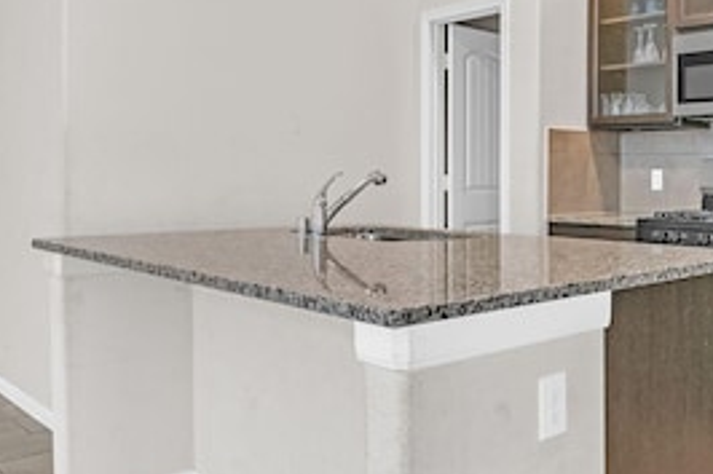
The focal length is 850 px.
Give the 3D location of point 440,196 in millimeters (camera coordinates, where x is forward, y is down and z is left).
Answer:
(4870, -233, -498)

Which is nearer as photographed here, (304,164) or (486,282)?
(486,282)

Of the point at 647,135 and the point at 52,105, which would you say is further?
the point at 647,135

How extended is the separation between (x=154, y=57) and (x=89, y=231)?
78cm

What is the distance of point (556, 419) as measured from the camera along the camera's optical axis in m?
1.71

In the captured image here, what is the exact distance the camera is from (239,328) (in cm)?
300

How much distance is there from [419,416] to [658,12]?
331 centimetres

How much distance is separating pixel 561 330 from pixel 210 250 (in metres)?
1.18

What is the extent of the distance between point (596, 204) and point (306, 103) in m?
1.63

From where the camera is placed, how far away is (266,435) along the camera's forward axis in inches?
114

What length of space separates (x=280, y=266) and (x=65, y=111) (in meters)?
1.85

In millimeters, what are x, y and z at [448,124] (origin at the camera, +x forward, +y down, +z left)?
(4861, -651, -543)

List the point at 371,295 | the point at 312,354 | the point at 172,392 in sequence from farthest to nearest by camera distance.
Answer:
the point at 172,392 → the point at 312,354 → the point at 371,295

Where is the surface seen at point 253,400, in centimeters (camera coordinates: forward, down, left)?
(296, 53, 31)

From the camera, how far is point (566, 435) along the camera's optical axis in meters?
1.73

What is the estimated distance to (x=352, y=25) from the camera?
454cm

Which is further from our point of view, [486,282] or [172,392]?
[172,392]

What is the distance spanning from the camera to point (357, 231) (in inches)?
132

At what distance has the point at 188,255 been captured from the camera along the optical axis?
2390mm

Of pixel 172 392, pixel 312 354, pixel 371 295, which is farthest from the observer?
pixel 172 392

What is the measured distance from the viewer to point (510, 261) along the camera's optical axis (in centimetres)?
203

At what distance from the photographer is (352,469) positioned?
8.14 feet

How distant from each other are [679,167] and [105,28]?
9.23ft
